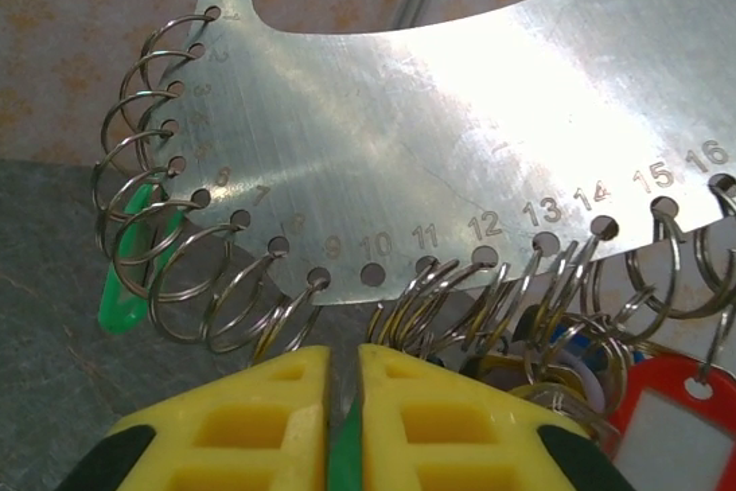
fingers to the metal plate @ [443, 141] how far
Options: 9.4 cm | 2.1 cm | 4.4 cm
4.4 cm

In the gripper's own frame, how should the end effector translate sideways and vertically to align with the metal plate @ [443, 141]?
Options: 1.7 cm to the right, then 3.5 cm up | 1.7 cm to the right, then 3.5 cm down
1.7 cm to the right, then 3.5 cm up

